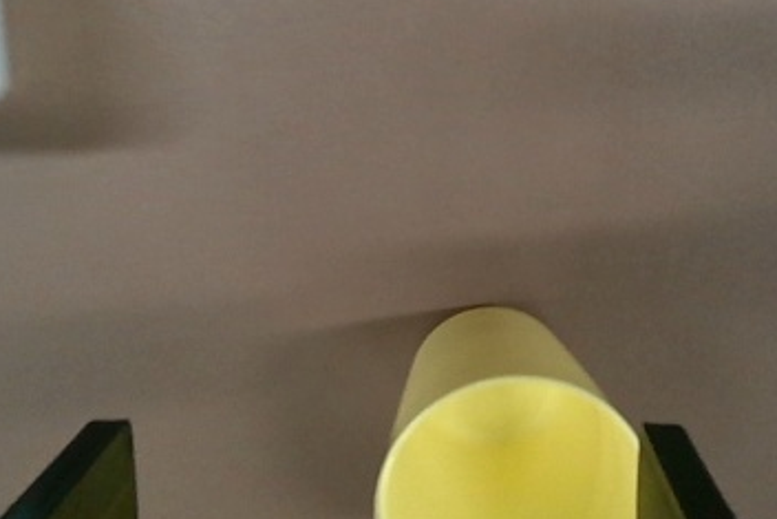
Question: Where does the cup at (x=508, y=478) sit, left or right, with respect to the gripper?
Answer: right

Question: Along the approach direction, how far is the cup at (x=508, y=478) past the fingertips? Answer in inches.
Answer: roughly 4.7 inches

Question: Before grasping, in my camera's picture, do I need to go up or down to point straight at the cup at (x=508, y=478)?
Answer: down

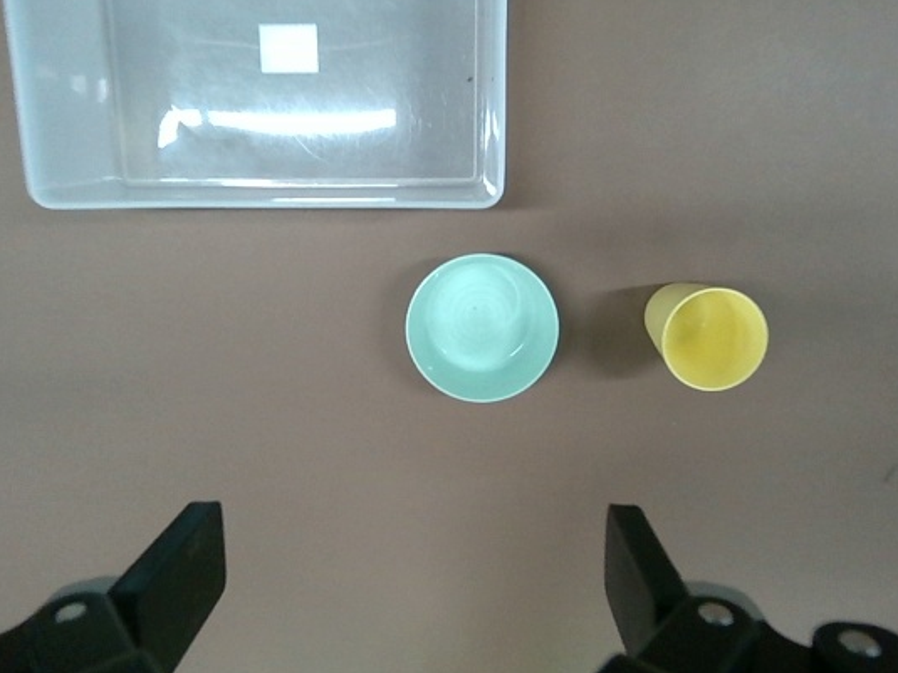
Question: Where does the cup at (x=705, y=328) sit, left or right, with respect to the gripper?
Answer: right

Question: Along the approach direction, how far is the cup at (x=705, y=328) past the fingertips? Answer in inches.
Answer: roughly 14.5 inches

